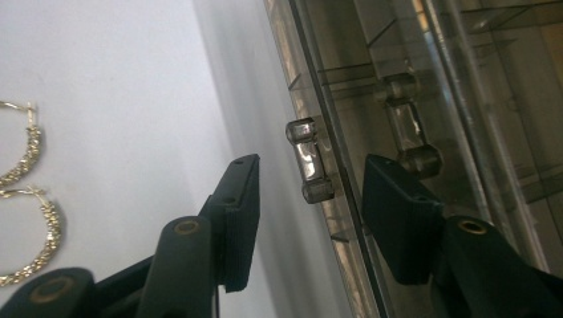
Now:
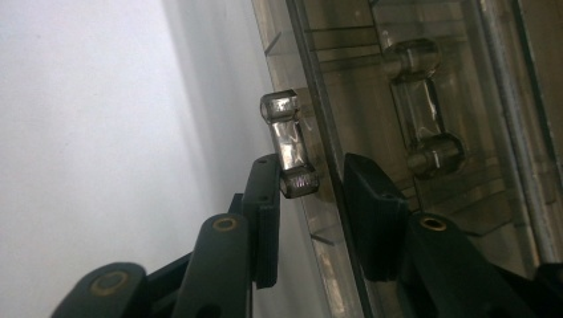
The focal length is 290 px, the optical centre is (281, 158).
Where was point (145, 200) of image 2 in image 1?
[189, 206]
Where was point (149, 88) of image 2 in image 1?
[193, 114]
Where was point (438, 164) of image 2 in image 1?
[419, 169]
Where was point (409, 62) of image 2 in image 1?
[393, 92]
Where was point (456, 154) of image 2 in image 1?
[434, 161]
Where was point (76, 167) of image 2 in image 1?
[137, 178]
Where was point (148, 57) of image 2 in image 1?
[192, 90]
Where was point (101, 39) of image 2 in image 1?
[158, 77]
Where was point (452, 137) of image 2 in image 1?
[432, 148]
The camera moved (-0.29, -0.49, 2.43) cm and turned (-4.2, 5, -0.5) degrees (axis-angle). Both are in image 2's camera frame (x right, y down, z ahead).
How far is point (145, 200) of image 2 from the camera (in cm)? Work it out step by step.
Match in image 1: (189, 206)
Lens distortion: small
Without the rotation = (189, 206) rotated by (4.2, -5, 0.5) degrees = (161, 185)
Shift in x = 161 − 145 = 16 px
Pixels from centre = 161 − 281 = -120 px
Depth = (focal length × move right − pixels from centre × move ahead) ÷ shift = (290 × (-0.29) − (-120) × 2.43) ÷ 16 = (-84.1 − (-291.6)) ÷ 16 = 207.5 ÷ 16 = 13.0 cm
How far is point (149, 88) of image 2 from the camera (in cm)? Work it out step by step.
Match in image 1: (193, 114)
Lens distortion: small
Without the rotation = (193, 114) rotated by (4.2, -5, 0.5) degrees = (164, 89)
Shift in x = 164 − 149 = 15 px
Pixels from centre = 164 − 281 = -117 px
Depth = (focal length × move right − pixels from centre × move ahead) ÷ shift = (290 × (-0.29) − (-117) × 2.43) ÷ 15 = (-84.1 − (-284.31)) ÷ 15 = 200.21 ÷ 15 = 13.3 cm
